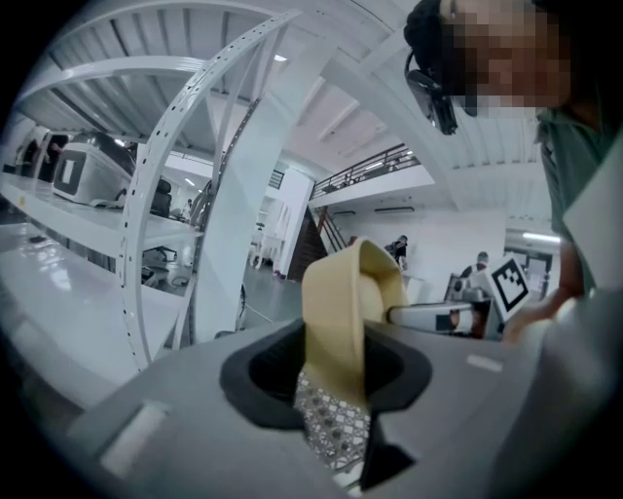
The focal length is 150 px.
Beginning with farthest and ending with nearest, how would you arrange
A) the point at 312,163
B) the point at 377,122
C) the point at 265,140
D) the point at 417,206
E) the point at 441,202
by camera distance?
the point at 312,163 → the point at 377,122 → the point at 417,206 → the point at 441,202 → the point at 265,140

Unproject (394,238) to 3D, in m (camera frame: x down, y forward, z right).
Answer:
(-0.285, 3.678, 2.111)

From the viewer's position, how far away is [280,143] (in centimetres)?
64.4

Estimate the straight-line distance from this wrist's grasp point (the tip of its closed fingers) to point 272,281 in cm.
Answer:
236.5

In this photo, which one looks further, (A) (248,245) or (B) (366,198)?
(B) (366,198)

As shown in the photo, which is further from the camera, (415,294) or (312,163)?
(312,163)

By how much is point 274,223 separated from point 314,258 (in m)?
1.53

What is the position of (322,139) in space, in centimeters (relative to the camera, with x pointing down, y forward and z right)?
(-490.3, 570.9, 28.5)

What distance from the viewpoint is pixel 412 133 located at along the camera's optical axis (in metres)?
1.21

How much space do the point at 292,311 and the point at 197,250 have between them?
1.15m

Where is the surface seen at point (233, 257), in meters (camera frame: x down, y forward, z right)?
(0.042, 0.630, -0.387)

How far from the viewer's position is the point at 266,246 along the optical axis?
279.0 cm

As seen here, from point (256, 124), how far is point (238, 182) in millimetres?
323

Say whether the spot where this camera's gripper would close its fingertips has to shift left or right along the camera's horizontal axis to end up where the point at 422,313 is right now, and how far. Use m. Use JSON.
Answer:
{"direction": "right", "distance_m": 0.123}

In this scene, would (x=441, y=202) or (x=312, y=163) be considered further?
(x=312, y=163)

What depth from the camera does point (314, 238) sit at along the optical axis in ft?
14.21

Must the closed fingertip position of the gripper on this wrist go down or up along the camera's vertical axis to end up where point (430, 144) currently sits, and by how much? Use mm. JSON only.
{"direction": "up", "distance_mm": 1375}

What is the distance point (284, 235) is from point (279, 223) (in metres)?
0.66

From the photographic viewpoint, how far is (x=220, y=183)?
556 millimetres

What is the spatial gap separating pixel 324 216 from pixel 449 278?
388.6 cm

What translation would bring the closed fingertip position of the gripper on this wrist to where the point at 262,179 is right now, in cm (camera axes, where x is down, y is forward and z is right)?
(-38.1, 52.6, -26.4)

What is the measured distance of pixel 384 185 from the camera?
2934 millimetres

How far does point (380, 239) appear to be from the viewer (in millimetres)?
4029

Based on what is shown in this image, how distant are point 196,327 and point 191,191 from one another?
22.606 ft

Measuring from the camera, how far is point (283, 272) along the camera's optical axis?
259.6 centimetres

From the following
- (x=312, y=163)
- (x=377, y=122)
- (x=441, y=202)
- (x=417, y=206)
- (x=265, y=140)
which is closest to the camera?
(x=265, y=140)

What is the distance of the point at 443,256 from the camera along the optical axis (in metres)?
2.61
